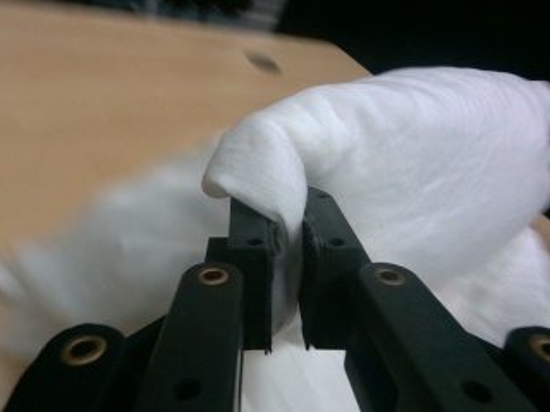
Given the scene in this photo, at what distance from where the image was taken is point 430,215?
184mm

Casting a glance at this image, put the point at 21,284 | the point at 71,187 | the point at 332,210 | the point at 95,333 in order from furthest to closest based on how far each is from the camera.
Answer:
1. the point at 71,187
2. the point at 21,284
3. the point at 332,210
4. the point at 95,333

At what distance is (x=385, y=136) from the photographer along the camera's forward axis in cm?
14.3

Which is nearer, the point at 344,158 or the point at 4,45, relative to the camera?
the point at 344,158

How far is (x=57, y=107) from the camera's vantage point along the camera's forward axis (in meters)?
0.27

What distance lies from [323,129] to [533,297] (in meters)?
0.31

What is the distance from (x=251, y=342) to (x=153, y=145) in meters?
0.23

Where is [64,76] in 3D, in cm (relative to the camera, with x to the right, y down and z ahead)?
(-17.5, -10.8, 29.5)

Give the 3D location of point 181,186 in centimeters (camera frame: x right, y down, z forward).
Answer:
(-6.4, -1.3, 24.8)

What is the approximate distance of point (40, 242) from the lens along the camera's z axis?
0.616 feet

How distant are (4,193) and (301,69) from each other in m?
0.42

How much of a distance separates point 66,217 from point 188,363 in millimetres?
190

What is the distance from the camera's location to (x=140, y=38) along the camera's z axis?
0.40 metres

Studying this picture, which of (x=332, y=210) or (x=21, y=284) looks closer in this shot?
(x=332, y=210)

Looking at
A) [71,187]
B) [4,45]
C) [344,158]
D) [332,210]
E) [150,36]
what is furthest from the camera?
[150,36]

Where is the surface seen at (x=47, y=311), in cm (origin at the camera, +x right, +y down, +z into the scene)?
(-10.8, 5.0, 16.8)

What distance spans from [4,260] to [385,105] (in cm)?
19.0

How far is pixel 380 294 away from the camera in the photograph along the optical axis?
67mm

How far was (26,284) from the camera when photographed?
6.75 inches

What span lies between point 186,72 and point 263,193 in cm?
33.5

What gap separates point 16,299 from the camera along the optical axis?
16.5cm

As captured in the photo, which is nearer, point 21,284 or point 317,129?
point 317,129

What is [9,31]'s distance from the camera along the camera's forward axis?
30.7cm
